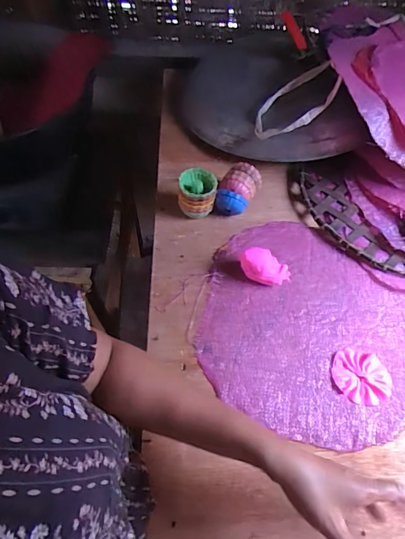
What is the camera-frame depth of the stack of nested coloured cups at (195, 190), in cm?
67.7
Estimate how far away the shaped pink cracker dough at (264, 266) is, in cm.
61.1
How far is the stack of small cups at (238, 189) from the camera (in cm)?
69.3
